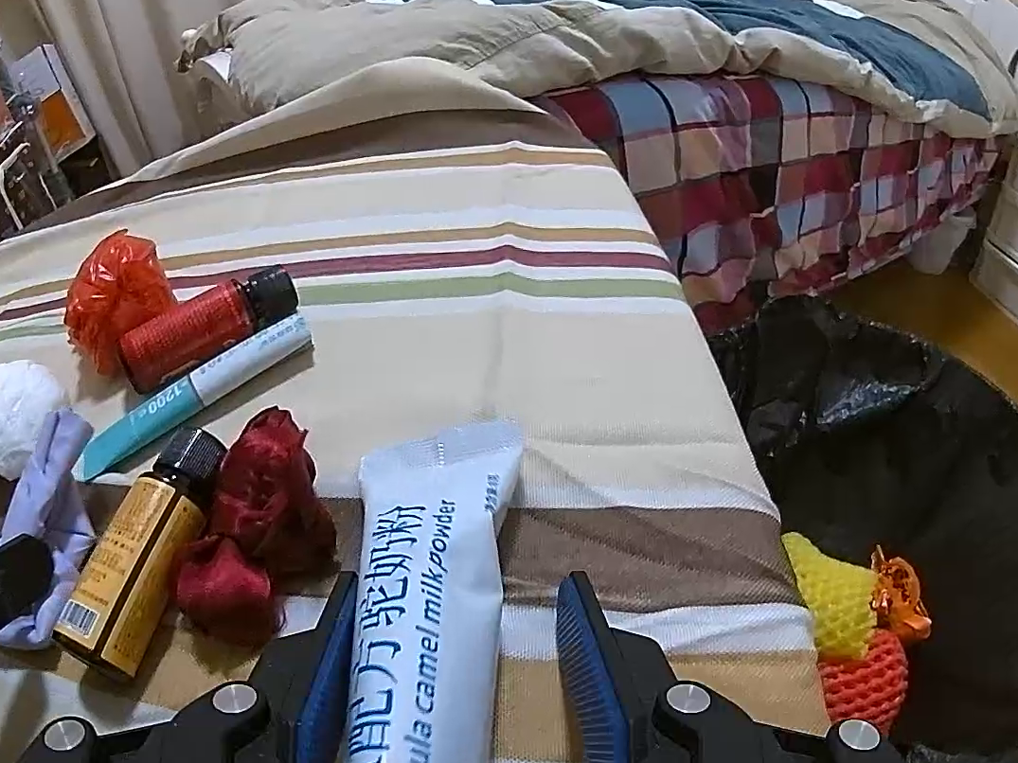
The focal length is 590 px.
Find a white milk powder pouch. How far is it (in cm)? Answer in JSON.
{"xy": [430, 620], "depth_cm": 9.2}
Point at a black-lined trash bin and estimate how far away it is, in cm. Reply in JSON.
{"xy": [963, 497], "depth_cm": 25.7}
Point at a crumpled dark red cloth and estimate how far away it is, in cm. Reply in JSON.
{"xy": [264, 525], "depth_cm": 13.0}
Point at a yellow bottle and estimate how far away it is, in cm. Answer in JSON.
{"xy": [136, 558], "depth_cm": 12.4}
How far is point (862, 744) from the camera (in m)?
0.061
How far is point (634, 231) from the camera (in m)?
0.231
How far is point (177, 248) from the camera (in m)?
0.272
